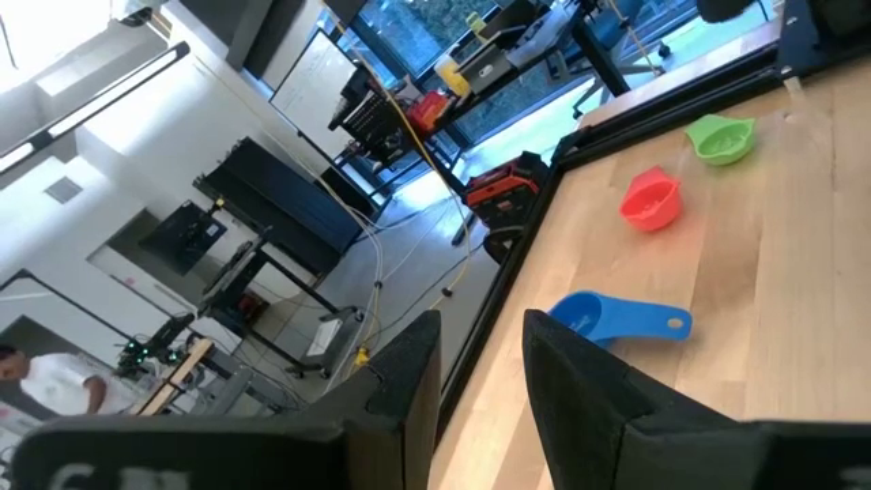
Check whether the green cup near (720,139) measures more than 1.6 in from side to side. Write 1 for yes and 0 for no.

1

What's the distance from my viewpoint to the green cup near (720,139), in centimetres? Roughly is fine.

Approximately 46 cm.

